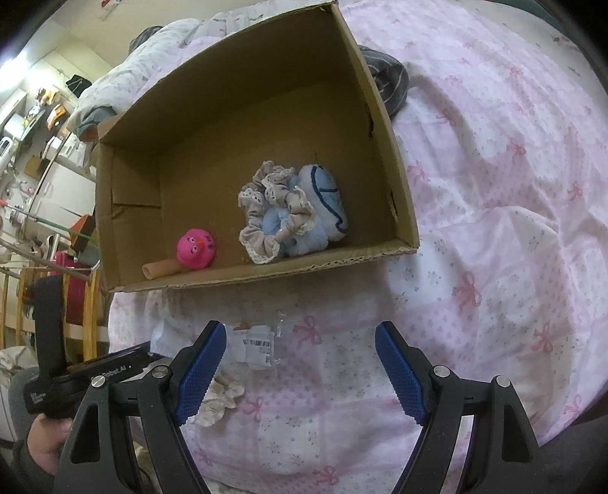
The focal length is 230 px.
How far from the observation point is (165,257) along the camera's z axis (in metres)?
0.270

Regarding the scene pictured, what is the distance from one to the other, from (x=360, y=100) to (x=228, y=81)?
0.125 m

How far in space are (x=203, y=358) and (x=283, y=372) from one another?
10.9 cm

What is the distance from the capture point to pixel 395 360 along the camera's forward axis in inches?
3.41

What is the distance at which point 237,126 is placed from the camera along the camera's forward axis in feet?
0.727

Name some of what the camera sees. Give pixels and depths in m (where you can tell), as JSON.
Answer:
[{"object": "dark grey garment", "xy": [391, 84], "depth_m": 0.183}, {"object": "pink suitcase", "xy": [72, 289]}, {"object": "packet", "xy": [258, 346], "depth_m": 0.179}, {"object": "cream ruffled cloth", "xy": [220, 399], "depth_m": 0.167}, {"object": "open cardboard box", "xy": [403, 213]}, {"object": "pink toy", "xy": [198, 249], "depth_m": 0.219}]

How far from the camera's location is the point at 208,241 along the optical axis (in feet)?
0.765

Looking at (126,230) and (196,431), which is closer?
(196,431)

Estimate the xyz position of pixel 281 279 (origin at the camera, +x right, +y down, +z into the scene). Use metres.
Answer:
(-0.018, 0.013, 0.196)

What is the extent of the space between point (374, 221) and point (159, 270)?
0.233 m

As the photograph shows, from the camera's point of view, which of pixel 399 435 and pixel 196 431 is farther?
pixel 196 431

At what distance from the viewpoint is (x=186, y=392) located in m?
0.066

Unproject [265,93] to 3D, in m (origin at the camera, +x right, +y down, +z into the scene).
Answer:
(-0.039, -0.178, 0.196)

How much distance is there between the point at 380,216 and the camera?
0.181 meters

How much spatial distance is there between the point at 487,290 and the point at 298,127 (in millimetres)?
217

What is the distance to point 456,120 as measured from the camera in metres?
0.173

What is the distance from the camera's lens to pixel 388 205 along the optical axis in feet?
0.548
